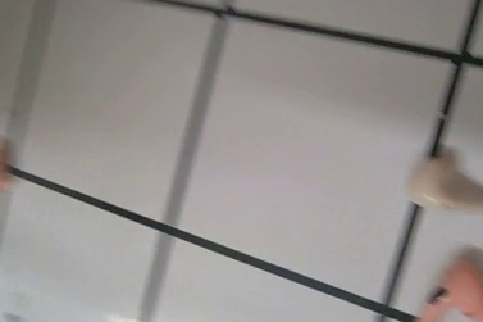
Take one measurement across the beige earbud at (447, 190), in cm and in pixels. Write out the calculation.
True size ≈ 2.5 cm
Endpoints: (418, 164), (471, 211)
Apparent size = √((471 - 418)² + (211 - 164)²) = 71 px
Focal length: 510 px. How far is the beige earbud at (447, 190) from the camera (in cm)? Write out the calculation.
Depth = focal length × true size / apparent size = 510 × 2.5 / 71 = 18.0 cm
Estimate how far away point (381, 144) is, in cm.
19.7
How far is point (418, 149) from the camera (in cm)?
19.3
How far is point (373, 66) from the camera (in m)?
0.20
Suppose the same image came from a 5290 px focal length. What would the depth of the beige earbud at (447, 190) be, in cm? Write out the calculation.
Depth = focal length × true size / apparent size = 5290 × 2.5 / 71 = 186.3 cm
